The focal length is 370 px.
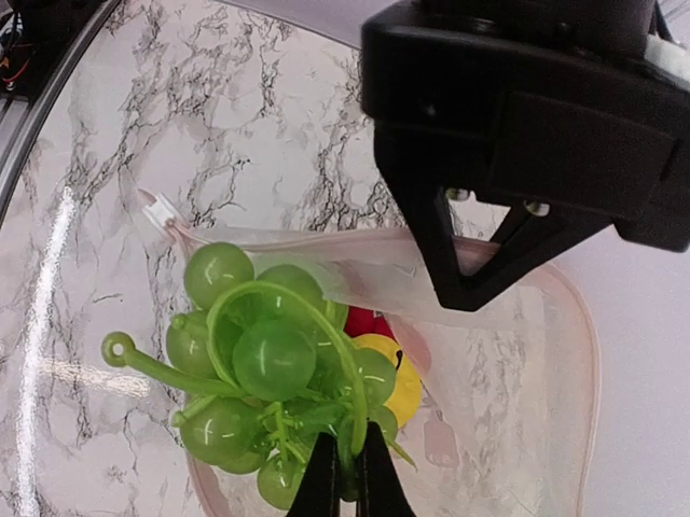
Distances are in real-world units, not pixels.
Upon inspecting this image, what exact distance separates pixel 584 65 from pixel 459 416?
43.6 centimetres

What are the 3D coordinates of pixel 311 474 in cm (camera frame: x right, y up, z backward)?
(-0.5, -4.6, -6.9)

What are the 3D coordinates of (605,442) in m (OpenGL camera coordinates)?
(0.385, -0.267, -0.387)

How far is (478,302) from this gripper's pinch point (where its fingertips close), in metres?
0.070

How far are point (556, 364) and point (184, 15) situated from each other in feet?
2.419

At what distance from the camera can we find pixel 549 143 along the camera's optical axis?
4.2 cm

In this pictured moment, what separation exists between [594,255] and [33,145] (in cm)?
73.8

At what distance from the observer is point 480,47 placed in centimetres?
3.7

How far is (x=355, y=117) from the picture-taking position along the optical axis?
1.489ft

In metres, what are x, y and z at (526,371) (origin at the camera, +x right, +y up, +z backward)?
(0.274, -0.166, -0.470)

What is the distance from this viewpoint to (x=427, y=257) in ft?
0.370

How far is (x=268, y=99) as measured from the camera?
403 mm

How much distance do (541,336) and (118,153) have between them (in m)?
0.606

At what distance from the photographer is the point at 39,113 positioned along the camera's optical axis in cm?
27.5

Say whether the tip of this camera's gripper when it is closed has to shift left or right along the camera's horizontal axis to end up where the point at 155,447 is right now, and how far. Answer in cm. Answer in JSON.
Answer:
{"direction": "left", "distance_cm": 15.1}

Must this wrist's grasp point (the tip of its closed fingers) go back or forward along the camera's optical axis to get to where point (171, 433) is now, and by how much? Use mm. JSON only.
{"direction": "forward", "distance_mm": 171}

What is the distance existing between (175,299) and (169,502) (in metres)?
0.179

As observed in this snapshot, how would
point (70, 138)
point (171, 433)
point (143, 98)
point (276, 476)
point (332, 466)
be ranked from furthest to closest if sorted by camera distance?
point (143, 98) → point (70, 138) → point (171, 433) → point (276, 476) → point (332, 466)

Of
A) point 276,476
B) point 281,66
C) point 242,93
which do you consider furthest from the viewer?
point 281,66

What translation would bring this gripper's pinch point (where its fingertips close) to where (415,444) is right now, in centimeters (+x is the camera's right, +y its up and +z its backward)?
(8.5, -15.2, -26.7)

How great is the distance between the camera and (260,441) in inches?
4.29

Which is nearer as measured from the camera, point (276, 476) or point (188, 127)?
point (276, 476)

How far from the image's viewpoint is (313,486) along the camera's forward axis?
0.065 m

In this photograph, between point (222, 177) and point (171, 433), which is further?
point (222, 177)

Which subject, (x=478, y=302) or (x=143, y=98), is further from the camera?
(x=143, y=98)

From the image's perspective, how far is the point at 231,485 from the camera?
0.890 ft

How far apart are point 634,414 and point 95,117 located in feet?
2.446
